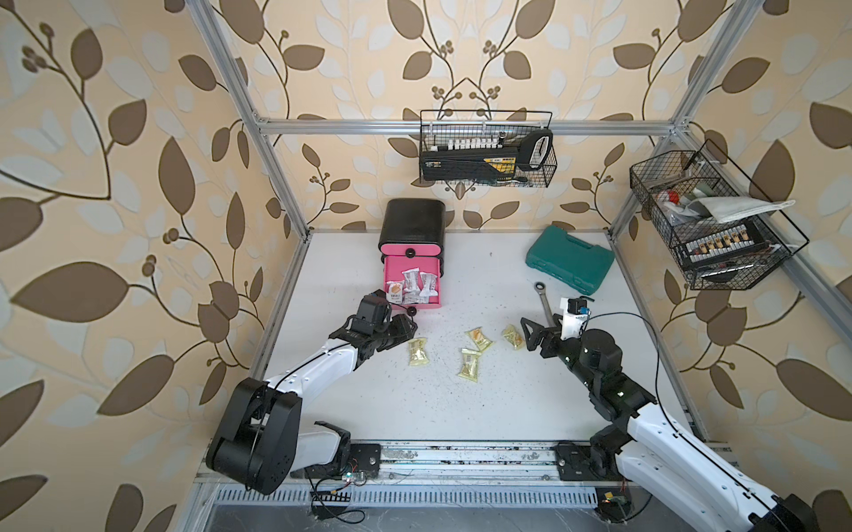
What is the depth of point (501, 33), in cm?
77.3
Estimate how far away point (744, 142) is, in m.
0.74
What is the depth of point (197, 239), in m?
0.74
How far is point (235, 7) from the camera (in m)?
0.74
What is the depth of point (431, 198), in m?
1.15
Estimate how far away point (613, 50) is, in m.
0.80
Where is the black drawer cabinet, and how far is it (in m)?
(417, 227), 1.013 m
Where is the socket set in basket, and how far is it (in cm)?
(747, 237), 65.9 cm
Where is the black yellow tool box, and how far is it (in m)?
(484, 163), 0.841 m
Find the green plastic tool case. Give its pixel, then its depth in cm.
(583, 264), 109.2 cm
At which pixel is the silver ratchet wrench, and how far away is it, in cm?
(539, 287), 106.6 cm
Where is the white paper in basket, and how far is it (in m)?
(728, 208), 0.638 m
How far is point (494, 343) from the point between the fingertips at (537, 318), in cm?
18.0
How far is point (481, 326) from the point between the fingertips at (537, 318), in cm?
21.1
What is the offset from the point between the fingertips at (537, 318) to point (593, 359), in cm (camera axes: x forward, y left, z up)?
-20.3, -4.4, -4.1
